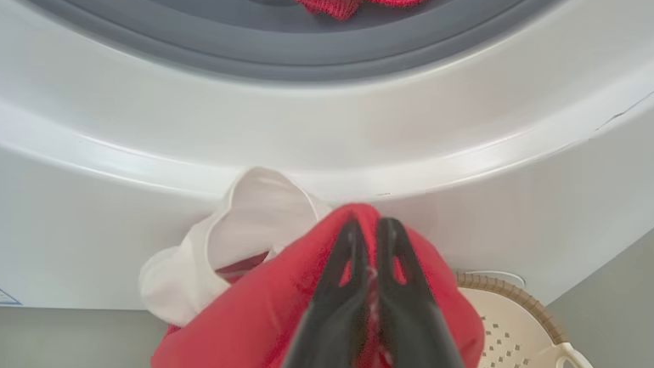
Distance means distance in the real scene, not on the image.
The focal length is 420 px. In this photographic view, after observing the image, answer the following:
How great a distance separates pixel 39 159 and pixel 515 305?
1.161 ft

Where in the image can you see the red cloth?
(235, 360)

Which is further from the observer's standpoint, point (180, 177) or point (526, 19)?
point (180, 177)

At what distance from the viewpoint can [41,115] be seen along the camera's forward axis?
25.0 centimetres

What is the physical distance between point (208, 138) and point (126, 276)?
197 mm

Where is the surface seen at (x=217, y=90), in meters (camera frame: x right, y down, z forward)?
(-0.060, -0.052, 0.239)

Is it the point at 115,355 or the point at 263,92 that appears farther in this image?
the point at 115,355

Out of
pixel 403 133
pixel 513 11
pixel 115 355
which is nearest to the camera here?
pixel 513 11

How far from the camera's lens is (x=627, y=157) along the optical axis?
252 millimetres

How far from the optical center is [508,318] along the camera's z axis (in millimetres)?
333

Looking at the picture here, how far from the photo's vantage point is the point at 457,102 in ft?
0.778

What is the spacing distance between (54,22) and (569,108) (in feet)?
0.887

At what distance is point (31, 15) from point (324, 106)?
0.146 meters

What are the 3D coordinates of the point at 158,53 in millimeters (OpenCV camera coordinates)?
(-85, -66, 219)

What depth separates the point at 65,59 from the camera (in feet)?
0.727

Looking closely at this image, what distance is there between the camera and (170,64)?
22.5cm

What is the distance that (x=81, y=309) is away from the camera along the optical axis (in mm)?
445

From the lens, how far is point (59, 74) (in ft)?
0.752
